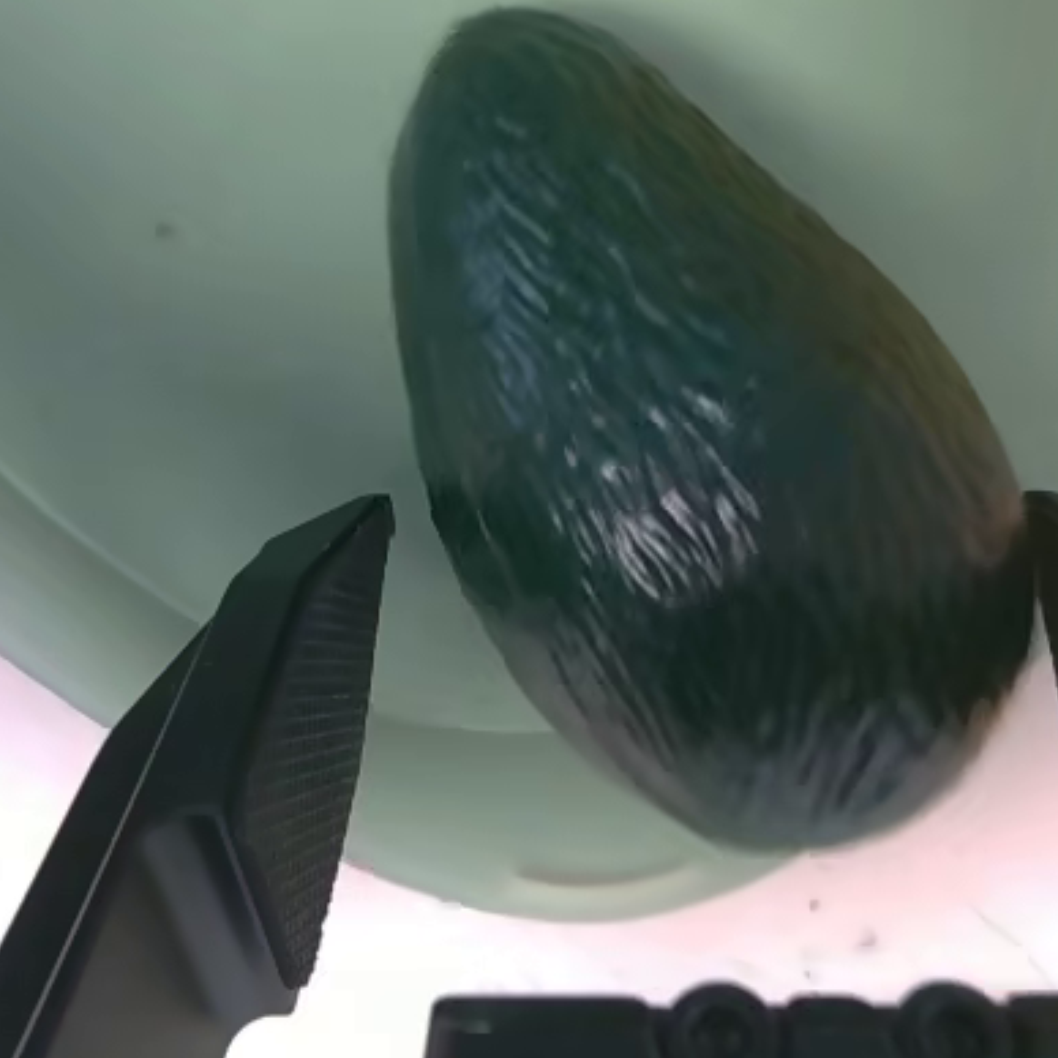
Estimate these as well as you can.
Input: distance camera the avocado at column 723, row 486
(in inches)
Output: 3.8
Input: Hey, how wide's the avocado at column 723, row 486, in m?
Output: 0.054
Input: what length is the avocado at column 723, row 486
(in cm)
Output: 8.2
